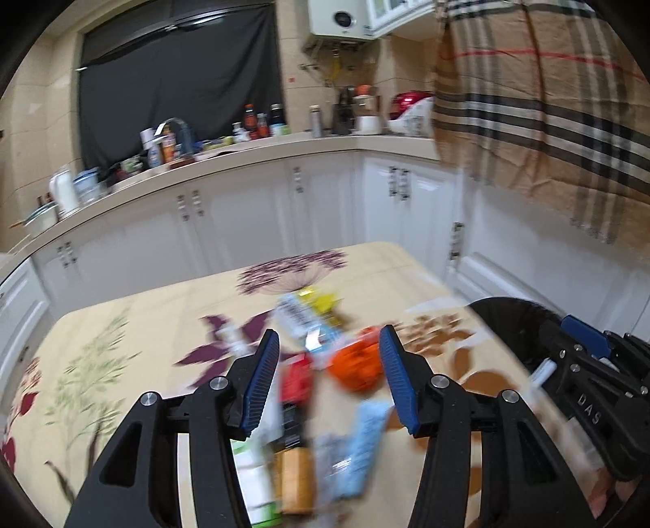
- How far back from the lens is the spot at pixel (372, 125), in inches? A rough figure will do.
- Roughly 44 inches.
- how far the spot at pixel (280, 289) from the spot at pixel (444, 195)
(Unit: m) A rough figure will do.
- Roughly 0.58 metres.
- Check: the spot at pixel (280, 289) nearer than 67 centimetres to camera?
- Yes
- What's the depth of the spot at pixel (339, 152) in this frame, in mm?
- 1021 millimetres.
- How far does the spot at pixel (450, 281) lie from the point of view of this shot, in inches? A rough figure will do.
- 29 inches, roughly.
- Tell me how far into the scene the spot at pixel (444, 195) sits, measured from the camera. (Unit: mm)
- The camera is 664 millimetres from the spot at pixel (444, 195).
